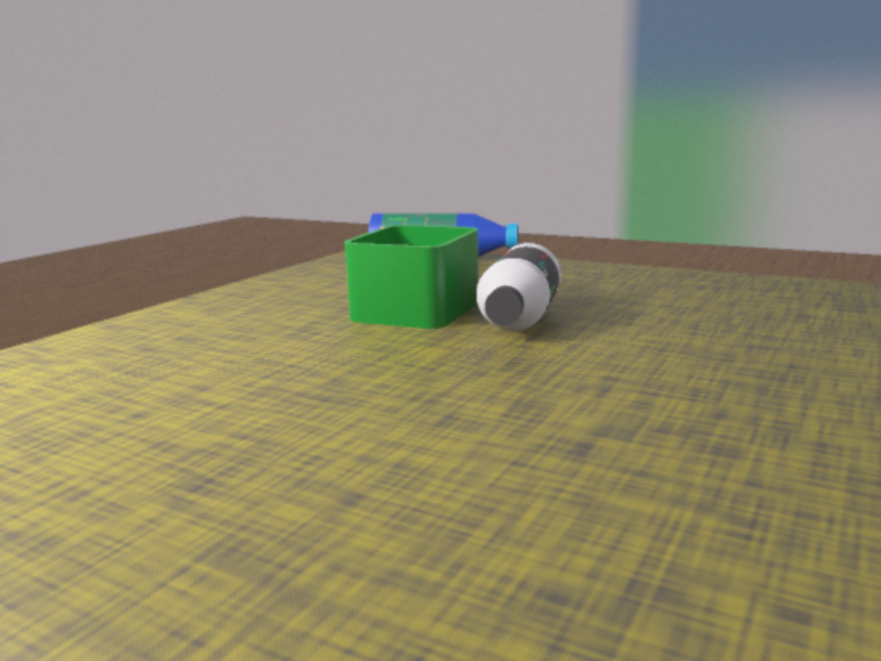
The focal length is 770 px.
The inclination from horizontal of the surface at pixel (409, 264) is 90°.
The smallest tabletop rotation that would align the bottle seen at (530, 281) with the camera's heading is 17°.
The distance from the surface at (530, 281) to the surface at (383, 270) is 0.128 meters.
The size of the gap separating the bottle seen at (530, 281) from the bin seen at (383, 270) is 0.020 meters.
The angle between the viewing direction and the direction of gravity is 74°.
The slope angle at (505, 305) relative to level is 90°.
